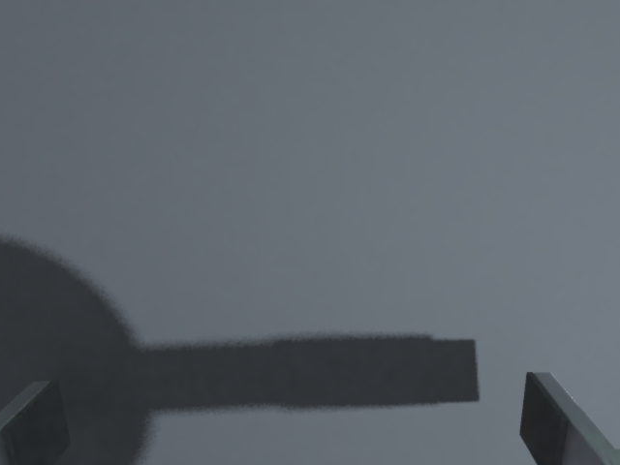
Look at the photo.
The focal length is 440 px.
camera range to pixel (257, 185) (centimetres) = 11
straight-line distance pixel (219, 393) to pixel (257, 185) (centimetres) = 5
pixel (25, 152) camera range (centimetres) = 11
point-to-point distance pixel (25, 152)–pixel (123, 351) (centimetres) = 5
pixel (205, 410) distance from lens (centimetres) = 12
